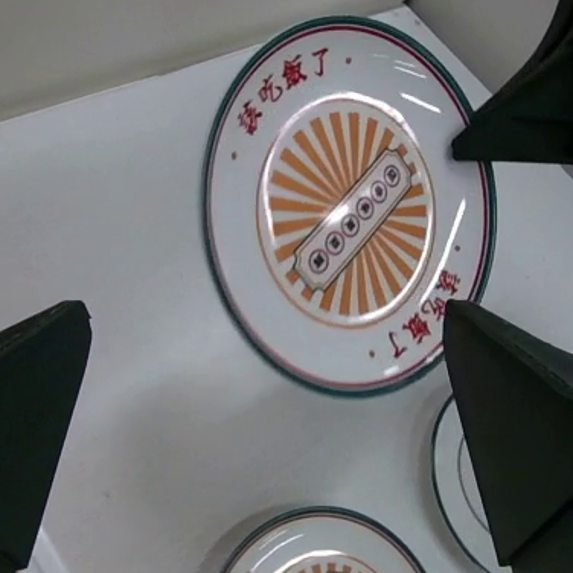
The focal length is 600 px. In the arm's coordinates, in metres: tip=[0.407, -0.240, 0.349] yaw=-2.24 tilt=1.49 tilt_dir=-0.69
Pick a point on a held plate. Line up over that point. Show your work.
Held plate: pixel (349, 209)
Spot straight below the gripper: (143, 527)
Gap right in the image ≈ 0.064 m
Gap up in the image ≈ 0.109 m
Image right, in the arm's axes = (cos(yaw), sin(yaw)) = (cos(-2.24), sin(-2.24)) = (-0.620, -0.784)
Image up, in the arm's axes = (-sin(yaw), cos(yaw)) = (0.784, -0.620)
Move = gap right × image right + gap up × image up = 0.064 × (-0.620, -0.784) + 0.109 × (0.784, -0.620) = (0.046, -0.118) m
Target = tip + move = (0.407, -0.240) + (0.046, -0.118) = (0.453, -0.358) m
Distance to move = √(0.046² + (-0.118)²) = 0.127 m
Lined up already (within 0.02 m)? 0.127 ≥ 0.02, so no
